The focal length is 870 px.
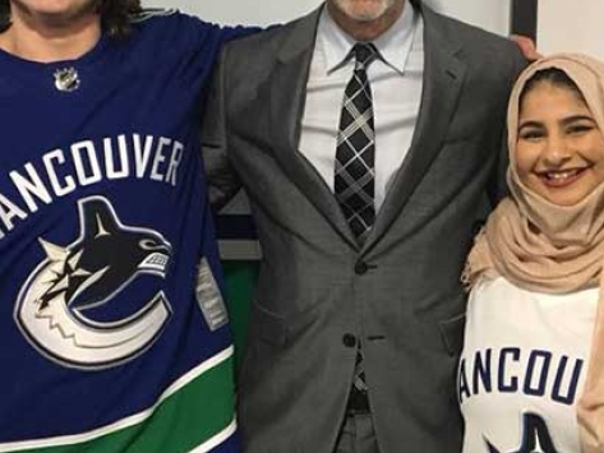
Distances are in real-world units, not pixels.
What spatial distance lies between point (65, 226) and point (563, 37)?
2.91 feet

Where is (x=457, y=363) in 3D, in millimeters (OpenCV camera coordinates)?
(229, 198, 1282)

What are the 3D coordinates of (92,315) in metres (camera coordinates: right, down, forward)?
(-0.29, 0.12, 1.24)

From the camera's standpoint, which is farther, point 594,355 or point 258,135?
point 258,135

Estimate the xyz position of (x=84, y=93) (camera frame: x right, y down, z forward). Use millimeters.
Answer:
(-304, -188, 1232)

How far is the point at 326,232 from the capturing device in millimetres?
1256

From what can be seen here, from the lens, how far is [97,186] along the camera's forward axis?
1.23m

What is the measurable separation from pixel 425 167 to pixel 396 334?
0.79ft

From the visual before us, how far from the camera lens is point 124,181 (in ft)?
4.06

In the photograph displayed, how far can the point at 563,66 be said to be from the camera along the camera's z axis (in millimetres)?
1162

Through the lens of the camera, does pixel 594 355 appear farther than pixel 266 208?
No

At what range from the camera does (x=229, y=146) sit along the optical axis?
135cm

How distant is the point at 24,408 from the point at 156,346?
0.19 metres

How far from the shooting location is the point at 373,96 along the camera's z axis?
1.27 m

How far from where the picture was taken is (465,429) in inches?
49.7

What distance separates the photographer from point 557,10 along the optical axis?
147cm

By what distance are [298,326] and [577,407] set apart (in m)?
0.41

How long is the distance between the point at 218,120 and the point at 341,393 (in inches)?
17.9

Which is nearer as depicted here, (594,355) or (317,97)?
(594,355)

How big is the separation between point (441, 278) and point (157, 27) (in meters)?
0.58

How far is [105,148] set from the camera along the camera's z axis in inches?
48.4
